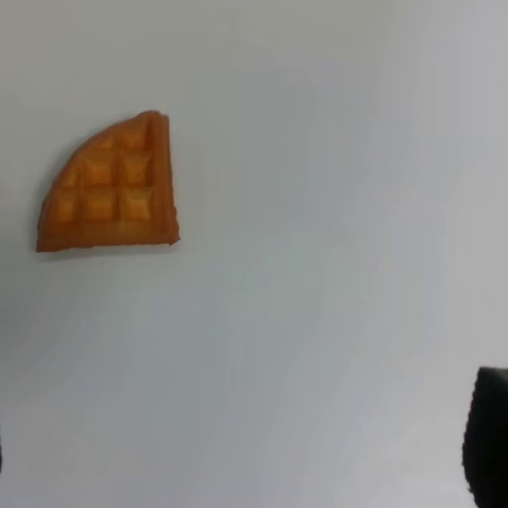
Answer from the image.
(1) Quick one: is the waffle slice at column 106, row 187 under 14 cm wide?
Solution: yes
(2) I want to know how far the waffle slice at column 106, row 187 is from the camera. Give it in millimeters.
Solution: I'd say 383 mm.
